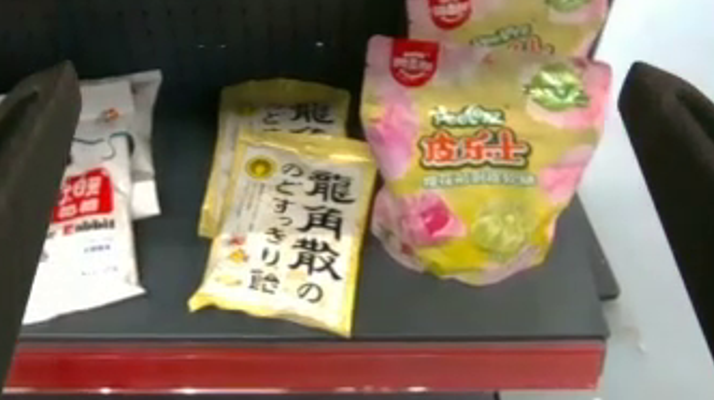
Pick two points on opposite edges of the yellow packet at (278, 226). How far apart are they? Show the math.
Physical span ≈ 11.8 cm
Edge pixels: (226, 217), (361, 240)
Span in the image = √((361 - 226)² + (240 - 217)²) = 137 px
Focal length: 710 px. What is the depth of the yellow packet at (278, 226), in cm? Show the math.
Distance from the camera = focal length × physical span / span in the image = 710 × 11.8 / 137 = 61.2 cm
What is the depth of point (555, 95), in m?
0.49
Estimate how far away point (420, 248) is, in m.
0.58
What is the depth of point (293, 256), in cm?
58.8
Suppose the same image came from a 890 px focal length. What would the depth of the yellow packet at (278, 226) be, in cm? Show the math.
Distance from the camera = focal length × physical span / span in the image = 890 × 11.8 / 137 = 76.7 cm
